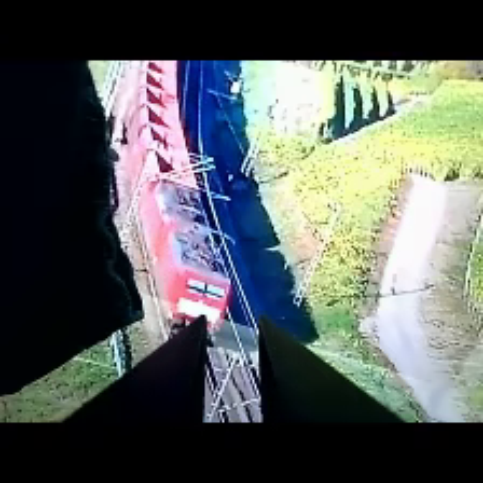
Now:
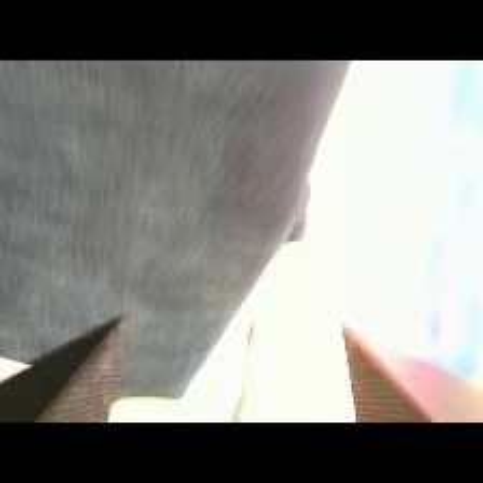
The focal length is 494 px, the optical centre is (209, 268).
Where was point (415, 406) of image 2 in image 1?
moved
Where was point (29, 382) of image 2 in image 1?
on the gripper
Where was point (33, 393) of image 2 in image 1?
on the gripper
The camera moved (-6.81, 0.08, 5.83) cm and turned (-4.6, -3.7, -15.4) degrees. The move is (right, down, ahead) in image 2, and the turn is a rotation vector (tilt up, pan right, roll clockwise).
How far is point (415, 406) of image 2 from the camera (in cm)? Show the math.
Same point in image 1: it moved, so can't triangulate
Depth ≈ 11.0 cm
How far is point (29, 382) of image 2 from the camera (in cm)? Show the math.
Same point in image 1: it moves with the camera, so can't triangulate
Depth ≈ 11.7 cm
